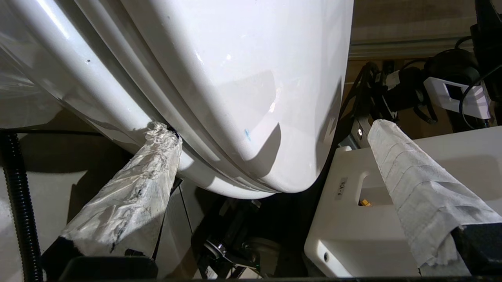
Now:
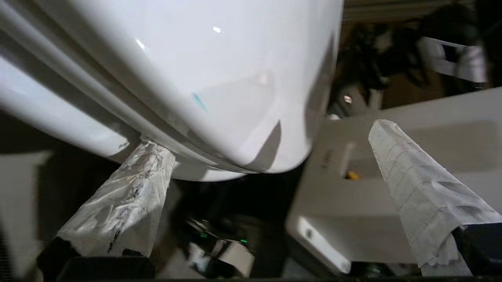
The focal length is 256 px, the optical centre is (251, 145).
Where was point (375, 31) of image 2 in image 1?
[384, 71]
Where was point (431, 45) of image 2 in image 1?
[437, 85]
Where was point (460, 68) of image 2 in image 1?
[465, 105]
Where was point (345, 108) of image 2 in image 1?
[358, 141]
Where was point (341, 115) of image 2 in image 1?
[354, 147]
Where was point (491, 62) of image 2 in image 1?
[493, 100]
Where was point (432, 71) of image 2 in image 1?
[439, 107]
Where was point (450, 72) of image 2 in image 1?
[456, 108]
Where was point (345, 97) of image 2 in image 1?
[358, 130]
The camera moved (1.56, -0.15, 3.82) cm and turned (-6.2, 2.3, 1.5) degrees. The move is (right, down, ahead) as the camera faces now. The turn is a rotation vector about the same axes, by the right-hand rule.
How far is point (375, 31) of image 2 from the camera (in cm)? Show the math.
In image 1: (384, 71)
Lens distortion: small
Without the rotation = (384, 71) rotated by (6.2, -2.3, -1.5) degrees = (374, 38)
Parallax in y = 38 - 31 = 7 px, too small to triangulate
Depth: about 53.9 cm
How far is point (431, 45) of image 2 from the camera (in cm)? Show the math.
In image 1: (437, 85)
Lens distortion: small
Without the rotation = (437, 85) rotated by (6.2, -2.3, -1.5) degrees = (425, 52)
Parallax in y = 52 - 45 = 7 px, too small to triangulate
Depth: about 46.5 cm
